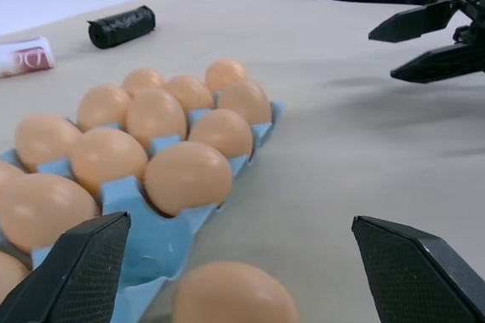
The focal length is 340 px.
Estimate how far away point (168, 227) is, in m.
0.173
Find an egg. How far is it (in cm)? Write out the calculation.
Position in the image: (235, 312)
Edge pixels: (172, 304), (297, 322)
Size in the image = sqrt((297 - 172)^2 + (322 - 304)^2) = 126 px
Physical size: about 4.9 cm
Distance = focal length * physical size / size in the image = 340 * 4.9 / 126 = 13.2 cm
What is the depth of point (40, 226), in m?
0.151
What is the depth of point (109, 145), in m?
0.186
